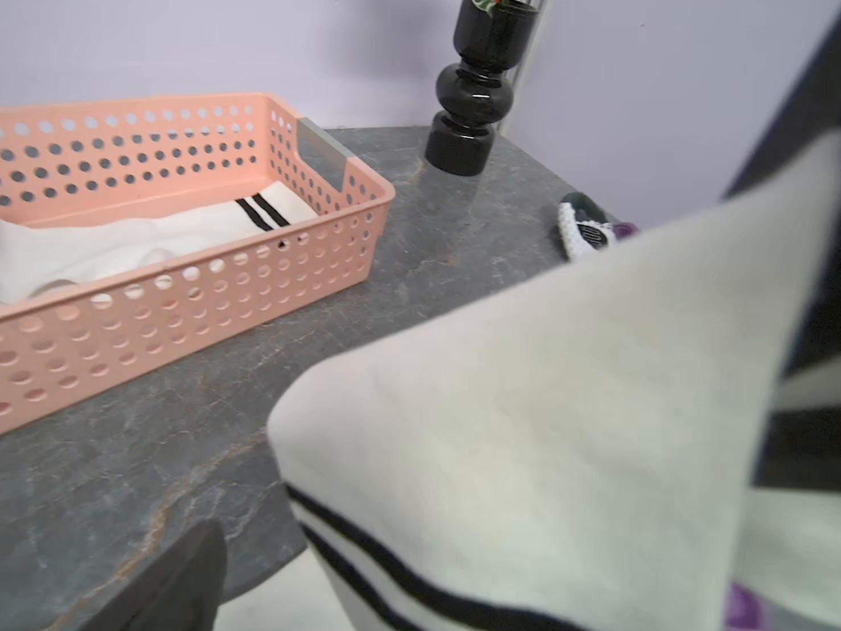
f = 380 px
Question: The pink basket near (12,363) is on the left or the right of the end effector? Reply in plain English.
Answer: My answer: left.

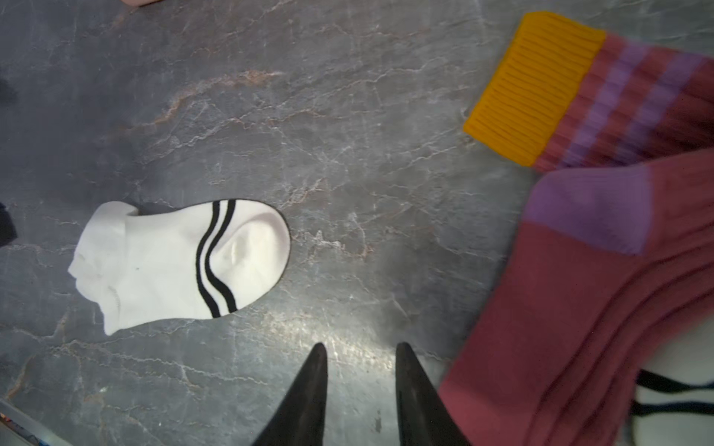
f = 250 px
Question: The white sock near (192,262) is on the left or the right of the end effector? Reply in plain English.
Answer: My answer: left.

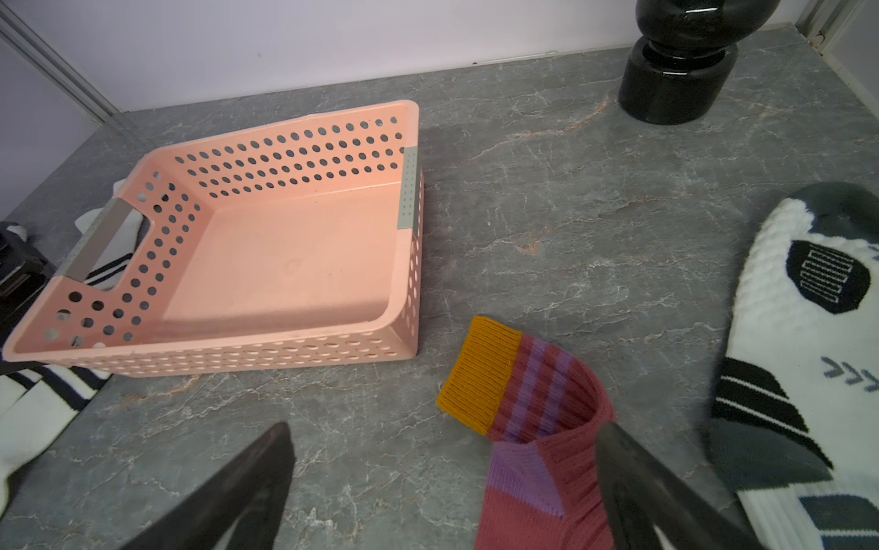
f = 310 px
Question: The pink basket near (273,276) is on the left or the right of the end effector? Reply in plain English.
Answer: My answer: left.

